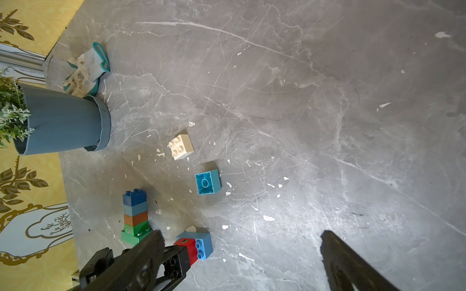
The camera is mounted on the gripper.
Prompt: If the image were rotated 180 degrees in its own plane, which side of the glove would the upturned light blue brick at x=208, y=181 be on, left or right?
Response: Left

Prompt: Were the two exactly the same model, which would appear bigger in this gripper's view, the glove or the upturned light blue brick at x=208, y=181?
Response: The upturned light blue brick

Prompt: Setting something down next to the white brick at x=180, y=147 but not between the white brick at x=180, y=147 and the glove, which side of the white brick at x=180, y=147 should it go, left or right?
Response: Right

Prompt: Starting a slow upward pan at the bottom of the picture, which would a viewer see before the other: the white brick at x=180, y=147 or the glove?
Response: The white brick

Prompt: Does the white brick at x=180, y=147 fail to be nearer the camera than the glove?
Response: No

